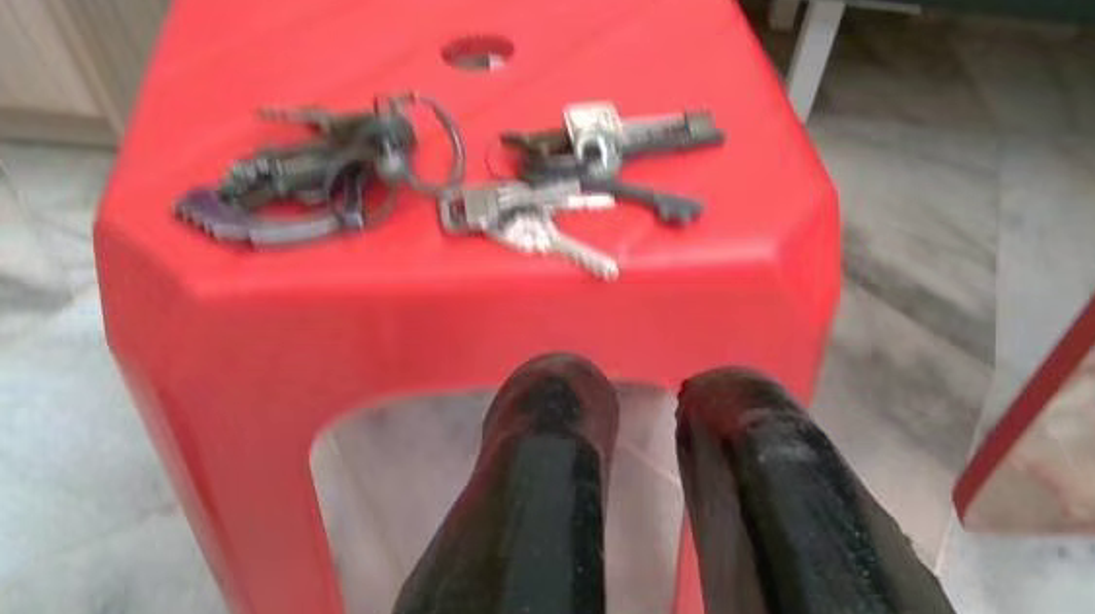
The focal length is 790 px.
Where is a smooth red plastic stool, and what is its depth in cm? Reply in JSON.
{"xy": [247, 348], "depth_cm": 26.0}
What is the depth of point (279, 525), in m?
0.345
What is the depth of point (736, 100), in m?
0.331
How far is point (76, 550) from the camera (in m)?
0.649
